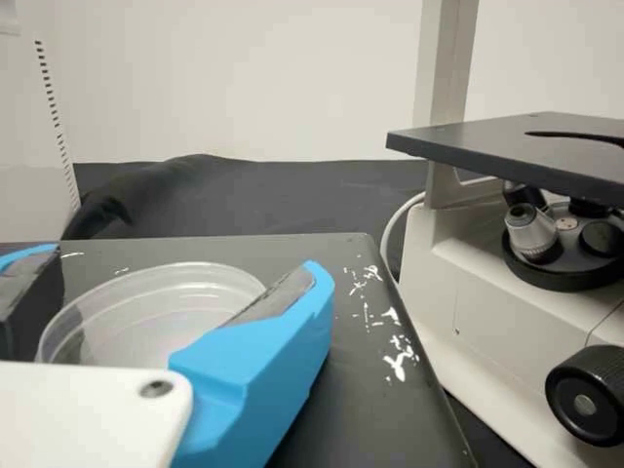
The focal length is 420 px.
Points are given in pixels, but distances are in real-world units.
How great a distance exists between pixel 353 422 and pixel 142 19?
843 mm

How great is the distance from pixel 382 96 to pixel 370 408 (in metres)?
0.754

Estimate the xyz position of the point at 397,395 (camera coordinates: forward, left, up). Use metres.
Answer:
(0.123, -0.026, -0.046)

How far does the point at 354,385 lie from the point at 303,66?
29.42 inches

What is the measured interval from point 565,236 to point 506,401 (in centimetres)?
11.1

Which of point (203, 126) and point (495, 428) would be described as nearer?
point (495, 428)

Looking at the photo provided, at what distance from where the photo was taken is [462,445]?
11.0cm

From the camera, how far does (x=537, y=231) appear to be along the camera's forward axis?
0.814 ft

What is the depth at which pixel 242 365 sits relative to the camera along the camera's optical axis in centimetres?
7.7

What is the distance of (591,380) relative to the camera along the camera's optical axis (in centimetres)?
19.3

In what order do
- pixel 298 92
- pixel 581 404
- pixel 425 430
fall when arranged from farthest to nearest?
pixel 298 92 → pixel 581 404 → pixel 425 430

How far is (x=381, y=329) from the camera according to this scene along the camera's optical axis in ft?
0.496

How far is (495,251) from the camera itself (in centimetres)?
30.6

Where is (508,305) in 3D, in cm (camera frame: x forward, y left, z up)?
(26.4, -12.4, -4.4)

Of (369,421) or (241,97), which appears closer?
(369,421)

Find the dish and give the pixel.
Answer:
[147,312]

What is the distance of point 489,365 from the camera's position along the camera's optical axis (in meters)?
0.287

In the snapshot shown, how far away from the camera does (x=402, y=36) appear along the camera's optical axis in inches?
29.64
